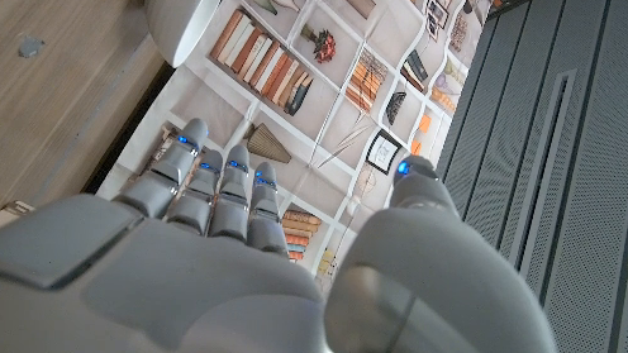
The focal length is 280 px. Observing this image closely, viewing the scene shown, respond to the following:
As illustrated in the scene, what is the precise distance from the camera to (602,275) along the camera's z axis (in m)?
1.161

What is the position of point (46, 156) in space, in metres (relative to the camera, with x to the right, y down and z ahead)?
(-0.316, -0.022, 0.295)

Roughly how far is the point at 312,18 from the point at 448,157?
1.508 meters

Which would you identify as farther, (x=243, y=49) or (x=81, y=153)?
(x=243, y=49)

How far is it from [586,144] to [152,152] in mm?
1766

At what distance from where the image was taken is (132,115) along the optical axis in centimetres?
56.9

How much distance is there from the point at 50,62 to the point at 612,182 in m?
1.758

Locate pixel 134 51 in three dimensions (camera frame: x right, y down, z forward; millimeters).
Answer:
(-265, -171, 381)

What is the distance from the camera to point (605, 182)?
4.229 feet

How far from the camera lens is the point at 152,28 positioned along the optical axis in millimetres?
313

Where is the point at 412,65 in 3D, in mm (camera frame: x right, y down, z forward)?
(325, -350, 989)

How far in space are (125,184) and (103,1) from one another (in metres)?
0.409

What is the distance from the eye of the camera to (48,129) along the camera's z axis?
267 millimetres

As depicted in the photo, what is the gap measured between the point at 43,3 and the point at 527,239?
170.4 centimetres

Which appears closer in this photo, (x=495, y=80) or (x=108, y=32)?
(x=108, y=32)

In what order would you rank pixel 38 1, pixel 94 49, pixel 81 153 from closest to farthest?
1. pixel 38 1
2. pixel 94 49
3. pixel 81 153

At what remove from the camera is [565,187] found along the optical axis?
4.538 feet

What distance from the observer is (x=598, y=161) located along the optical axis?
4.404 ft

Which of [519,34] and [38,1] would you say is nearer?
[38,1]

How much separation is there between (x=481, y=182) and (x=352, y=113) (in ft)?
3.931

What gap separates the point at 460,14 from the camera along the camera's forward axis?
3.647 feet

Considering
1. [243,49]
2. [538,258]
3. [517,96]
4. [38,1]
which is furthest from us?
[517,96]

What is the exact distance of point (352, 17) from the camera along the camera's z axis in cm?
86.7
